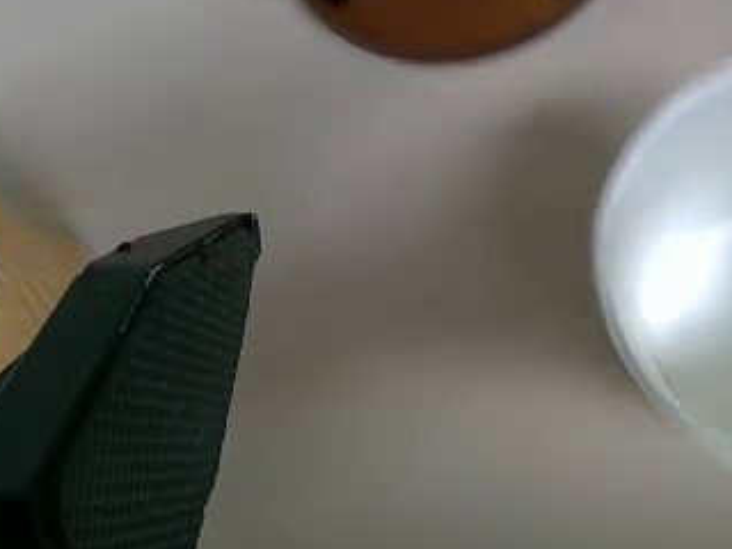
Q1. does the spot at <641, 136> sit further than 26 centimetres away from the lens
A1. no

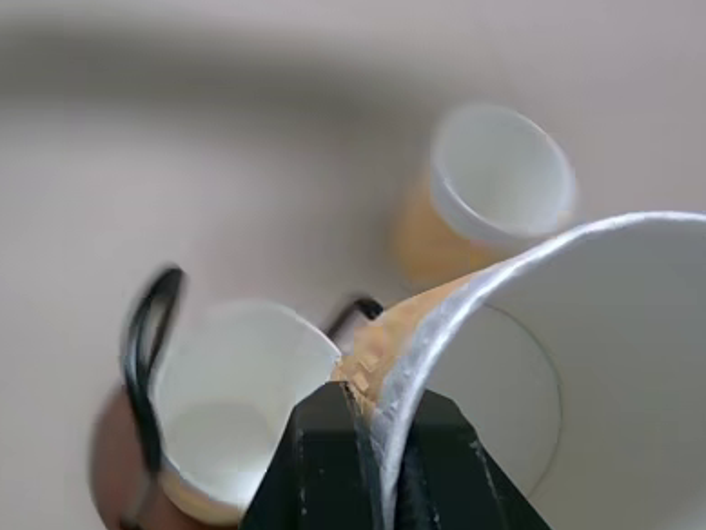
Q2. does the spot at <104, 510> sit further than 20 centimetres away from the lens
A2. yes

